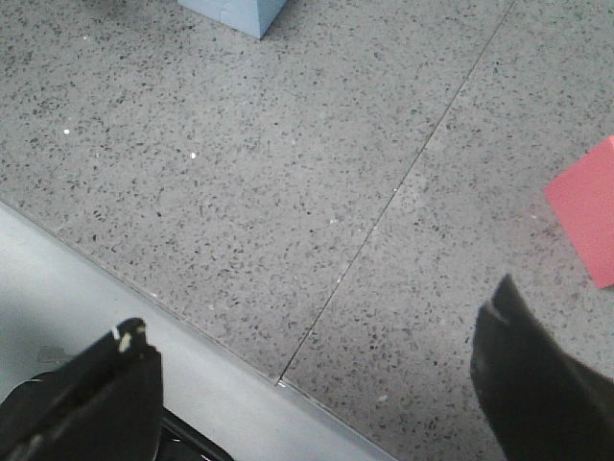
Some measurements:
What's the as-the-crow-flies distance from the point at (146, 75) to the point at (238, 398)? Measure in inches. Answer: About 7.6 in, straight-line.
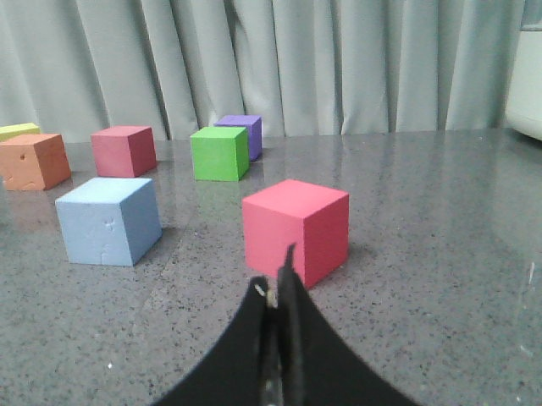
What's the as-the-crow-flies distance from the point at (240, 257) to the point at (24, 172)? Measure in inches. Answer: About 14.2 in, straight-line.
